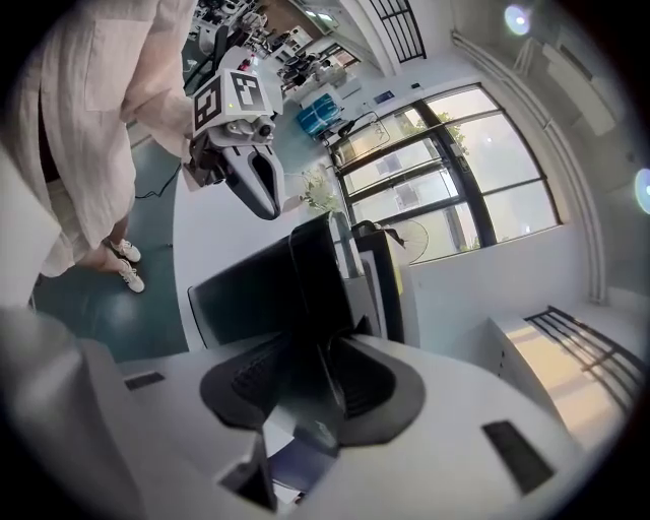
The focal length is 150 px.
Q1. What is the Euclidean distance between the spot at 348,176 and the spot at 346,135 in m? Reply in plain English.
A1. The spot at 346,135 lies at a distance from the spot at 348,176 of about 1.13 m.

Q2. the spot at 368,179 further than 2 m from cam
A2. Yes

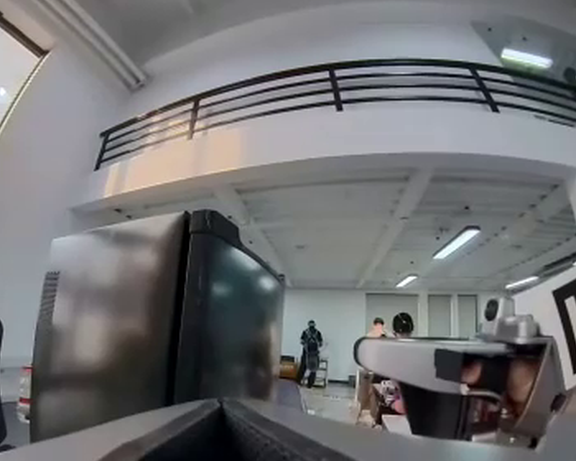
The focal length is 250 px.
Q3. What is the Euclidean distance between the spot at 102,183 and the spot at 239,114 in m? Reply in plain English.
A3. The spot at 239,114 lies at a distance from the spot at 102,183 of about 1.75 m.

Q4. the spot at 239,114 further than 2 m from cam
A4. Yes

